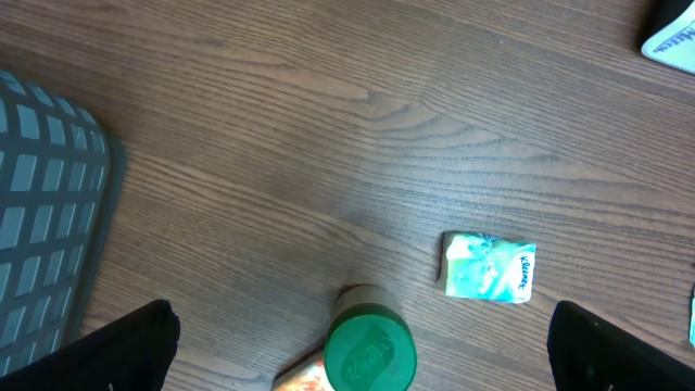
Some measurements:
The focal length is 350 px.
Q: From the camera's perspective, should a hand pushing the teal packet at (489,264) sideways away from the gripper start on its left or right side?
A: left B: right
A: A: left
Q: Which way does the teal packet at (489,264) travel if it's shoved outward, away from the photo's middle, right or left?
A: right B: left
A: A: right
